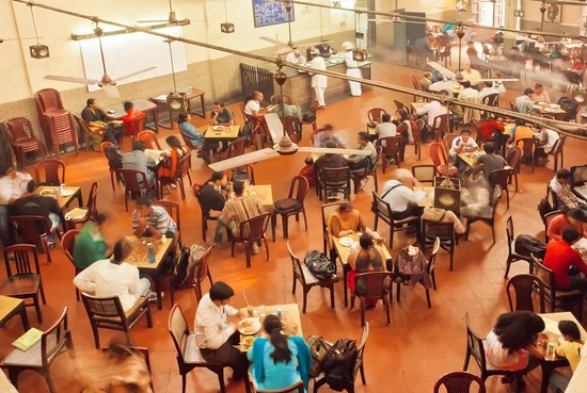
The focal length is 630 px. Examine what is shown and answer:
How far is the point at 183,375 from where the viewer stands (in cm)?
605

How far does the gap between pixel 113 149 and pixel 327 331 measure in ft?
16.6

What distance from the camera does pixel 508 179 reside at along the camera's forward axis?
992 cm

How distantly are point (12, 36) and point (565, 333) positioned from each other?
34.3ft

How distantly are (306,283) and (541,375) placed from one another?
2.63 m

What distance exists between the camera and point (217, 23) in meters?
14.8

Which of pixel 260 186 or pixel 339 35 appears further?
pixel 339 35

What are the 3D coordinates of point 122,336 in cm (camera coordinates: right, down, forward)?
(-191, 156, 699)

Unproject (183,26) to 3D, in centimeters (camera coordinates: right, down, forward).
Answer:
(-251, -388, 1426)

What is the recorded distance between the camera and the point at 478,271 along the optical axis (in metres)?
8.04

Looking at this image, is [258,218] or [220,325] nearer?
[220,325]

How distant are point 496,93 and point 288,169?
4943 millimetres

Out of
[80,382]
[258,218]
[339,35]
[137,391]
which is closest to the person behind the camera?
[137,391]

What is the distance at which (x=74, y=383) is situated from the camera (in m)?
6.41

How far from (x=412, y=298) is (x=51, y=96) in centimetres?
843

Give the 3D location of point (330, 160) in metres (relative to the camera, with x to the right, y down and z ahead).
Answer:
(0.57, -0.56, 9.62)

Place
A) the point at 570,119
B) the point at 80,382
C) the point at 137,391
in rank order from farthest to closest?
the point at 570,119 → the point at 80,382 → the point at 137,391

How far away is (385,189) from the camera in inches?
339

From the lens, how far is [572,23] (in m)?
17.6

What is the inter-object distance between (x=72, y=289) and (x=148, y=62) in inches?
286

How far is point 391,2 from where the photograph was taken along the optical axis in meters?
19.4

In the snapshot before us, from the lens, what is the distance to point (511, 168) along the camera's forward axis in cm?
930
